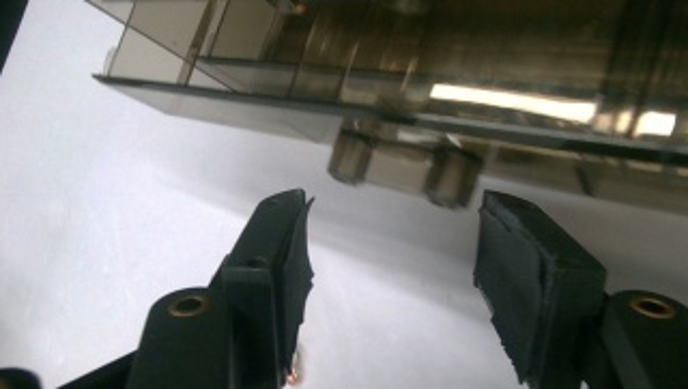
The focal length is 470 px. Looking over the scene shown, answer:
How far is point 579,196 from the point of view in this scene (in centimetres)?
11.5

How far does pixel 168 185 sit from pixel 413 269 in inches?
5.45

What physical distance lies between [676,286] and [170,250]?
19.4 centimetres

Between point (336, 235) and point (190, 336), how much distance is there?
0.11 metres

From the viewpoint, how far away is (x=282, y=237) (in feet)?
0.26

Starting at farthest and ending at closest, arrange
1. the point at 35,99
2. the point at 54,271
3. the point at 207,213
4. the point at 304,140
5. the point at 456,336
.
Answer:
the point at 35,99 → the point at 54,271 → the point at 207,213 → the point at 304,140 → the point at 456,336

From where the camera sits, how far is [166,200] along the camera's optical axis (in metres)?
0.23

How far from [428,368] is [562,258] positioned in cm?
8.0

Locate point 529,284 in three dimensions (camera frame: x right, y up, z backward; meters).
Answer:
(0.031, -0.015, -0.076)

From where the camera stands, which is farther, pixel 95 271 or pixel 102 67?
pixel 102 67

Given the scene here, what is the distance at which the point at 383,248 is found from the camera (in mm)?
157

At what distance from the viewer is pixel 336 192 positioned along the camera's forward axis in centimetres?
17.3

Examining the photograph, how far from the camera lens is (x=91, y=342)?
23.4 centimetres

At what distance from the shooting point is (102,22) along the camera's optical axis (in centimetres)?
31.3

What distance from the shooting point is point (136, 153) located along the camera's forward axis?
0.25m

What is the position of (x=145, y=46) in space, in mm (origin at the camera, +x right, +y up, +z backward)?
(-68, 50, -163)

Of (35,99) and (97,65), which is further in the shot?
(35,99)

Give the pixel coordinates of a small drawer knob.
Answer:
(400, 168)
